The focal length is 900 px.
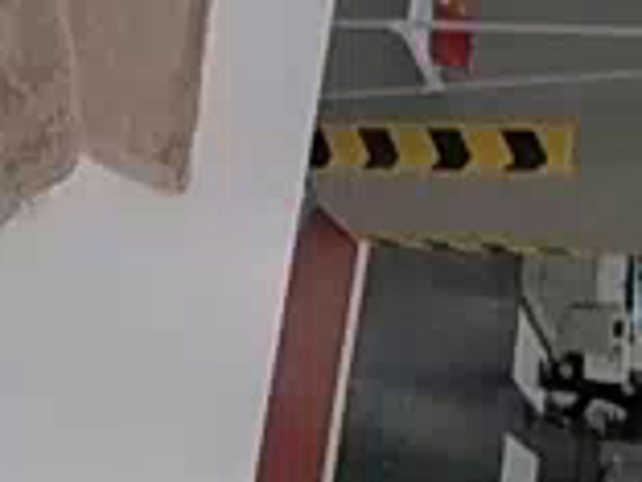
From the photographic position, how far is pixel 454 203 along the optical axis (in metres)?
2.661

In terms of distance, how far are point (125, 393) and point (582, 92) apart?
2007mm

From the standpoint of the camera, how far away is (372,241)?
3283 mm

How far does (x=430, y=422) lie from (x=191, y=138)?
405.3 cm

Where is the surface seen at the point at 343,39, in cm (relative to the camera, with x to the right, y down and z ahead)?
(5.7, -55.3, 250.7)

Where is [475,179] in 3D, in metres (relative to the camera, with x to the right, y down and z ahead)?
(0.412, -0.163, 2.449)

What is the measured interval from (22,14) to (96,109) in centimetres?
6.4

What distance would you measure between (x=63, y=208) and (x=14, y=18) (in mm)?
86

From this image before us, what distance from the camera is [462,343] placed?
5017 mm

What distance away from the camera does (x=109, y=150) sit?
0.412m

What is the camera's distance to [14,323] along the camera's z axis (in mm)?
364

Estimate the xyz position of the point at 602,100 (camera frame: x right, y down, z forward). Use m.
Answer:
(0.683, -0.338, 2.234)

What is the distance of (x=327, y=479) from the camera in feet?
10.028

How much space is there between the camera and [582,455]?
1126.5cm

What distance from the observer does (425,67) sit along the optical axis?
221.7 centimetres

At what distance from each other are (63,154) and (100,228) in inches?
2.03

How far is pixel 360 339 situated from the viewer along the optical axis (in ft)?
10.884
